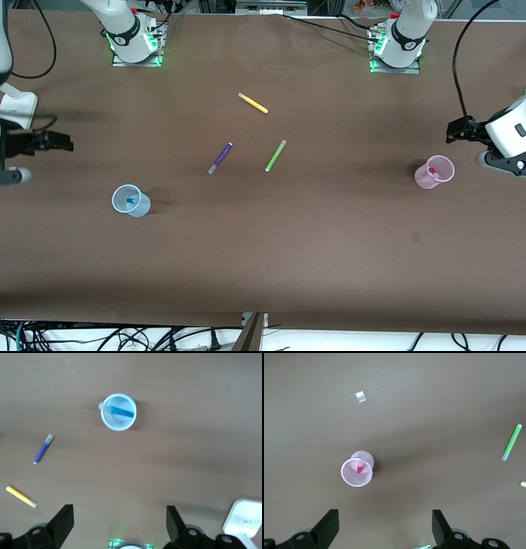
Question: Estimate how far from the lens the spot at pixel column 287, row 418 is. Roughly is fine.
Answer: 50 cm

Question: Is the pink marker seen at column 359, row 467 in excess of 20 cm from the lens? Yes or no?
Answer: yes

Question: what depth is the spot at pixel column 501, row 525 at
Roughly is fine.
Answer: 66 cm

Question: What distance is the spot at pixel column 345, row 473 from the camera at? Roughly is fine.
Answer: 48 cm

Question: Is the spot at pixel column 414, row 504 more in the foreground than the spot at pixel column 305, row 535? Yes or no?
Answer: no

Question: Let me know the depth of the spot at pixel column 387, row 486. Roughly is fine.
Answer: 59 cm

